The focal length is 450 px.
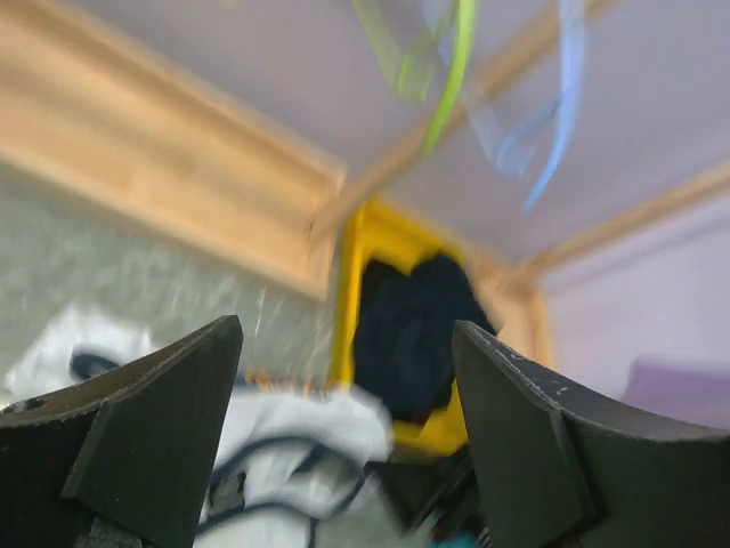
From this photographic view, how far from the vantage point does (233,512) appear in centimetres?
43.8

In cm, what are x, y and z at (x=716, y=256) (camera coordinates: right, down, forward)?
(60.4, -3.5, 75.5)

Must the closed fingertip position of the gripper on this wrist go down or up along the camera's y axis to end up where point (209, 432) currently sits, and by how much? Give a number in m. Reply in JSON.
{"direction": "down", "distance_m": 0.024}

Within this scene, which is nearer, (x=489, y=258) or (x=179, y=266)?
(x=179, y=266)

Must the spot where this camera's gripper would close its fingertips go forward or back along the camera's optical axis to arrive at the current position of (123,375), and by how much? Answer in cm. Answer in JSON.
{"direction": "back", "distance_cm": 5.6}

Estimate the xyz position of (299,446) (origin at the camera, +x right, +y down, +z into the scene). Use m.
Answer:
(-0.072, 0.190, 0.498)

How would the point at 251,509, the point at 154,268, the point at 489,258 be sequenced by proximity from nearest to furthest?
the point at 251,509
the point at 154,268
the point at 489,258

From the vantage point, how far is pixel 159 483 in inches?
3.62

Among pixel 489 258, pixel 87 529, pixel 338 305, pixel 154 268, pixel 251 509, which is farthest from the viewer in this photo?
pixel 489 258

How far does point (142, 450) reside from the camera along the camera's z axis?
0.280 feet

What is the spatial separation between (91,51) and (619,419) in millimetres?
710

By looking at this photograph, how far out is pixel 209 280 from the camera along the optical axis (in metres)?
0.58

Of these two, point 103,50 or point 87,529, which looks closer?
point 87,529

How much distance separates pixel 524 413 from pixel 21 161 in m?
0.54

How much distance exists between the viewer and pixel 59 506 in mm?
65

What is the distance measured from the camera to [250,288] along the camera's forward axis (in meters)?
0.60

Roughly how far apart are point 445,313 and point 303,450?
0.32 metres

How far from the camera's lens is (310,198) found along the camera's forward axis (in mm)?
741

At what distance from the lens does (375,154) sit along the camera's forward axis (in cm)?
76.5

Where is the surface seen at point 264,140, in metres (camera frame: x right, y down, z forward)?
(-0.151, -0.206, 0.675)

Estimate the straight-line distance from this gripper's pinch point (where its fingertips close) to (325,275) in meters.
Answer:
0.49

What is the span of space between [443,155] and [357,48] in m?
0.23

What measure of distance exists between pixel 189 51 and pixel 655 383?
36.03 inches

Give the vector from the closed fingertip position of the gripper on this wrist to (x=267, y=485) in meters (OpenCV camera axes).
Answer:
(-0.099, 0.210, 0.335)

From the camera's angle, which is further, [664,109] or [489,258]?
[489,258]

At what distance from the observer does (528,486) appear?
82 mm

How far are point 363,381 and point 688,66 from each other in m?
0.61
